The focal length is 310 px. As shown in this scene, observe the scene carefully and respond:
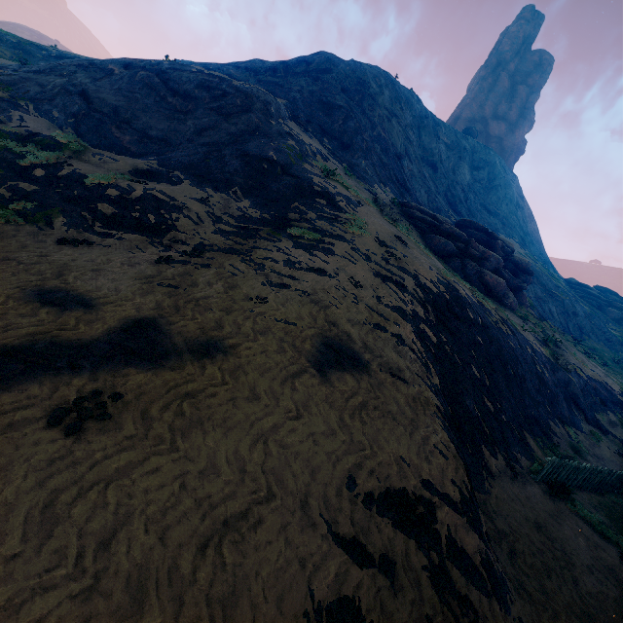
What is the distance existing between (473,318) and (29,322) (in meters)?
14.7

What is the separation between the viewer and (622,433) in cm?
1823

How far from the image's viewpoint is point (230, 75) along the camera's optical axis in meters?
31.1

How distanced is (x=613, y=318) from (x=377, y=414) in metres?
57.9

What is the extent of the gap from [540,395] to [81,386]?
18.7m

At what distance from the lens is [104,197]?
1141 centimetres

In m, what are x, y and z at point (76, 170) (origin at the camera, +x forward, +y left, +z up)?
(12.39, 9.35, 5.60)

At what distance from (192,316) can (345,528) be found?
4.84 meters

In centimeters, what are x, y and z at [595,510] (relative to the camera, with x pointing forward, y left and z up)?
(977, -890, -624)

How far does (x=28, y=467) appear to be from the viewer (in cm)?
336

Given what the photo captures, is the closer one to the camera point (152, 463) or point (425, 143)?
point (152, 463)

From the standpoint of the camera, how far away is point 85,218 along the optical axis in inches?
406

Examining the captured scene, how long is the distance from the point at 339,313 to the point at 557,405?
1502 centimetres

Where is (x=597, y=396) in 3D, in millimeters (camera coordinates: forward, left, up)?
(20344, -18659, -5563)

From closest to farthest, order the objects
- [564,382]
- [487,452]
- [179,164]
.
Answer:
1. [487,452]
2. [179,164]
3. [564,382]

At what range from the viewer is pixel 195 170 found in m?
15.9

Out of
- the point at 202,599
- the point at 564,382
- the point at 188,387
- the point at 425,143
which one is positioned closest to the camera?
the point at 202,599

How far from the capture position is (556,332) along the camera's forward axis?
90.5 feet

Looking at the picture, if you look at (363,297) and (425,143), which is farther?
(425,143)

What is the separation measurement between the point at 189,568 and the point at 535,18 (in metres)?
100

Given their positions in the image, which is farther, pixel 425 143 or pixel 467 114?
pixel 467 114

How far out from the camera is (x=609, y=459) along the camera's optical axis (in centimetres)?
1526

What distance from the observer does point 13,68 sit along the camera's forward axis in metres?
21.0
